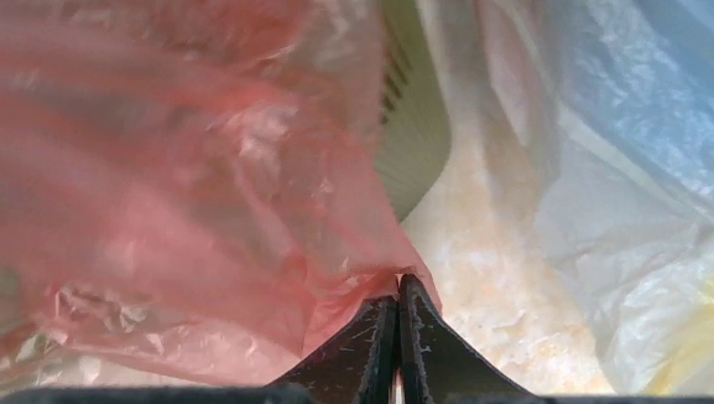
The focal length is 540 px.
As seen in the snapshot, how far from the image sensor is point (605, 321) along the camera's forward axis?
23.2cm

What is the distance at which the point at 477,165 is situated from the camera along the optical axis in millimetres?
402

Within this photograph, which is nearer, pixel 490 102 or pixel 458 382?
pixel 458 382

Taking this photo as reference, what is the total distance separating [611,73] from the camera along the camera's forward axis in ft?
0.65

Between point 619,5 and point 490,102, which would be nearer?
point 619,5

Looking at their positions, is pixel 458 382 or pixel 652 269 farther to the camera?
pixel 652 269

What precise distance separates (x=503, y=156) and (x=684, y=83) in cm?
21.3

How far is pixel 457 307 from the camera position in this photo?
0.40 m

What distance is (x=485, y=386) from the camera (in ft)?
0.25

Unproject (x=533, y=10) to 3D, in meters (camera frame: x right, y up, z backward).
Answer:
(0.074, 0.080, -0.218)

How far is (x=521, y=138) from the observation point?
0.28 metres

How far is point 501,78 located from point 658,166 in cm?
9.4

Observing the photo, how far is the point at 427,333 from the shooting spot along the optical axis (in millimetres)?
98

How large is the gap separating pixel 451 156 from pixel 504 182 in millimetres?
45

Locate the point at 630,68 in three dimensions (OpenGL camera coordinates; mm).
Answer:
(104, 51, -193)

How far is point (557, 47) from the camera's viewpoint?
209 mm
